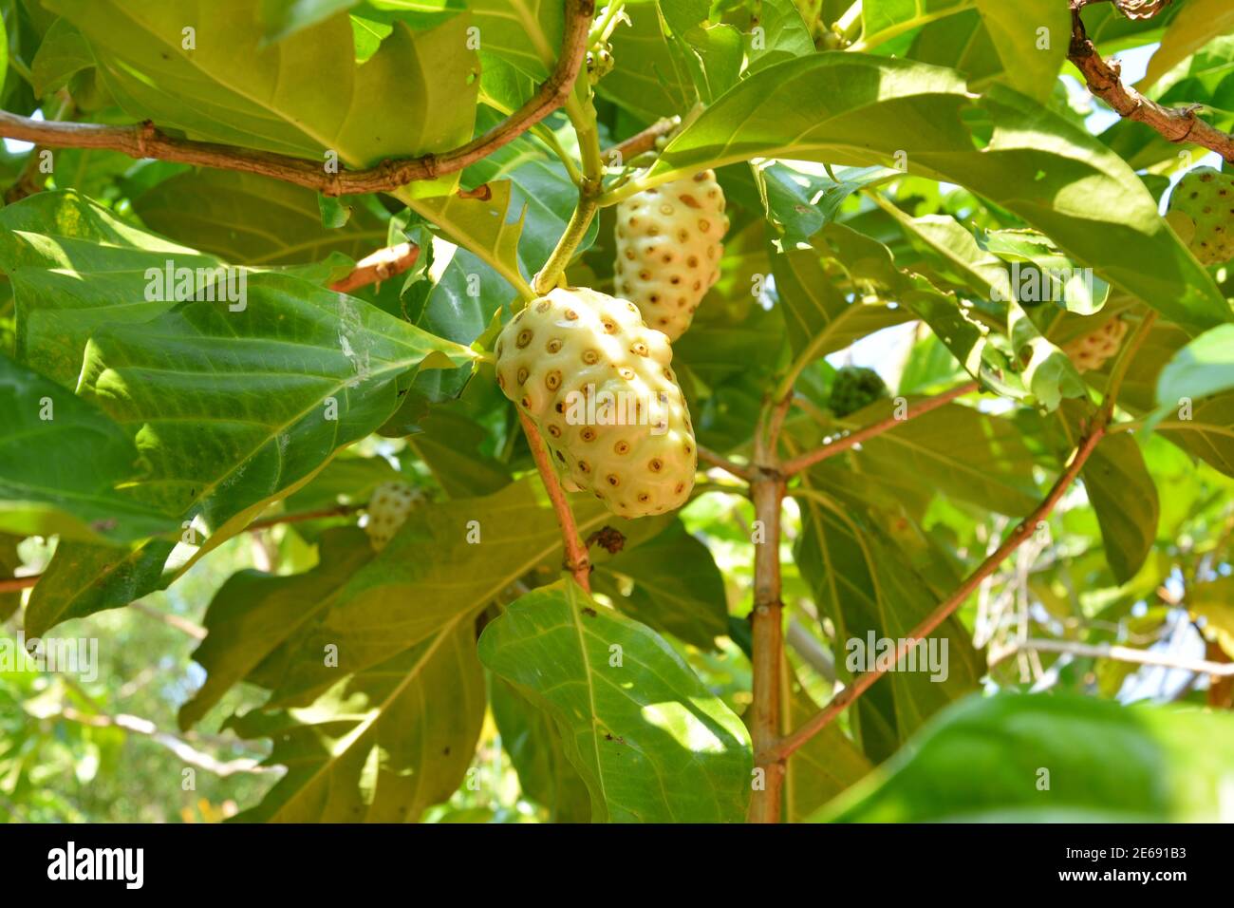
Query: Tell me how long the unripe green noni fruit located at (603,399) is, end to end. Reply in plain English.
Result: It's about 7.6 centimetres long.
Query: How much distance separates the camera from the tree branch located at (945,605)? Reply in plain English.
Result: It's 62.6 centimetres away.
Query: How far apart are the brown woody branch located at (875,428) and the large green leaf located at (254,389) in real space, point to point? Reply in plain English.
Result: That's roughly 29.4 centimetres.
